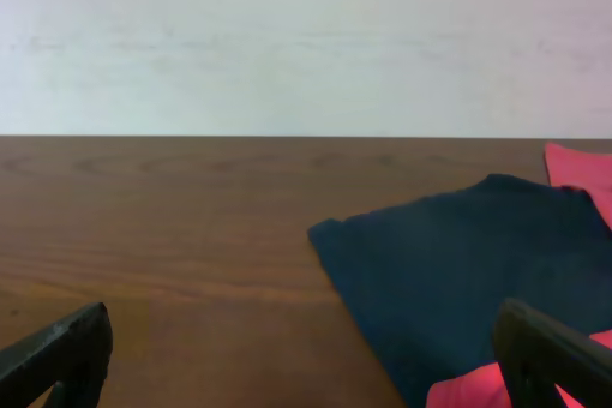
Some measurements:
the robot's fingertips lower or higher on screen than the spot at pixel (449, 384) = higher
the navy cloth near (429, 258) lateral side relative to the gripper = right
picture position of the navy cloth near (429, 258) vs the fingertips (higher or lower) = higher
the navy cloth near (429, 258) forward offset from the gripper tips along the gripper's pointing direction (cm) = 22.3
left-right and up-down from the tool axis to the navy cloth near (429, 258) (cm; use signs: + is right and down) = (11.6, 13.1)
